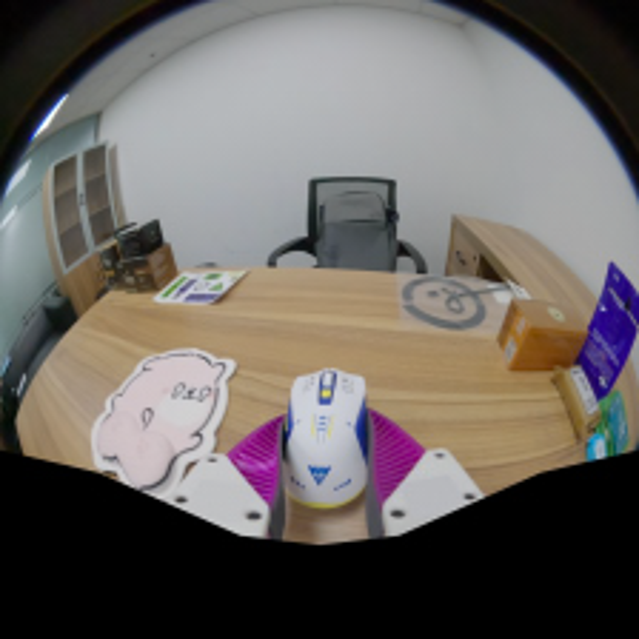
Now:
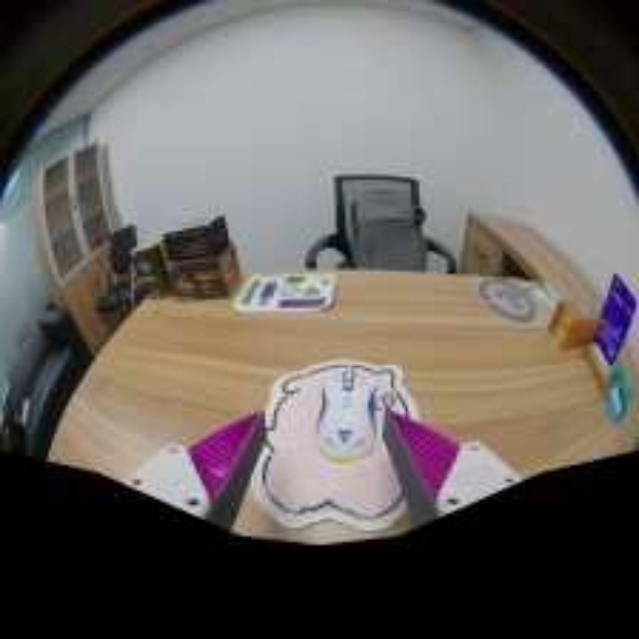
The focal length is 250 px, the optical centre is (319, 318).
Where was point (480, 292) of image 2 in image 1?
[404, 291]
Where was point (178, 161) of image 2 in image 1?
[176, 164]
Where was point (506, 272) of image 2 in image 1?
[484, 277]
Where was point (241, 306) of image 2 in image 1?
[160, 298]
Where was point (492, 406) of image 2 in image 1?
hidden
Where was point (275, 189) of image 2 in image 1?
[262, 193]
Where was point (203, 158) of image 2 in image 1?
[198, 162]
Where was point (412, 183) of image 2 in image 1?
[389, 184]
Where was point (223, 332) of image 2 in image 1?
[138, 319]
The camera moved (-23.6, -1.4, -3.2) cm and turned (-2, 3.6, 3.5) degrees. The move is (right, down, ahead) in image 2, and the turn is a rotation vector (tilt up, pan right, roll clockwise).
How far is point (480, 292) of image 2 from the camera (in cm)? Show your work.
Same point in image 1: (404, 291)
Lens distortion: too large to triangulate
Depth by eye ~ 47.0 cm
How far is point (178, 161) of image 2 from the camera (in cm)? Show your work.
Same point in image 1: (176, 164)
Lens distortion: too large to triangulate
Depth by eye ~ 137.3 cm
